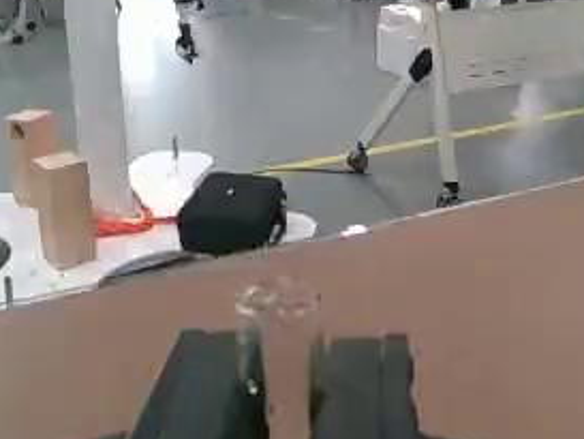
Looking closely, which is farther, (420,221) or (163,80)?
(163,80)

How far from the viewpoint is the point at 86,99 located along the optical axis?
2.054 meters

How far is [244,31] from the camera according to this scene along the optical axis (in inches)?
198.13

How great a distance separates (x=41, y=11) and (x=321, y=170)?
11.347ft

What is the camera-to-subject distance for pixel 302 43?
460.6 centimetres

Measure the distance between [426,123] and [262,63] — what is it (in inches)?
50.72

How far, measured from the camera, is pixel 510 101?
3.466 meters

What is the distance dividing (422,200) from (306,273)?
80.54 inches

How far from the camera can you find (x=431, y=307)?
499 mm

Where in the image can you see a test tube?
(277, 315)

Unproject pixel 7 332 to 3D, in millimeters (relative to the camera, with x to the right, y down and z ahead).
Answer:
(-159, 62, 486)

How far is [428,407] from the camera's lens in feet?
1.356

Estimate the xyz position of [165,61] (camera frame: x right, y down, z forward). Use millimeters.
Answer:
(-665, -845, 4370)

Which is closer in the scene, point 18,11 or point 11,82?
point 11,82

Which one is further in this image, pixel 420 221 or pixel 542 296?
pixel 420 221

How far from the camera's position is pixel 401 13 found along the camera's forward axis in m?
3.777

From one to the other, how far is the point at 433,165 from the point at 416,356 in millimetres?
2419

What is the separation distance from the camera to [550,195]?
2.112ft
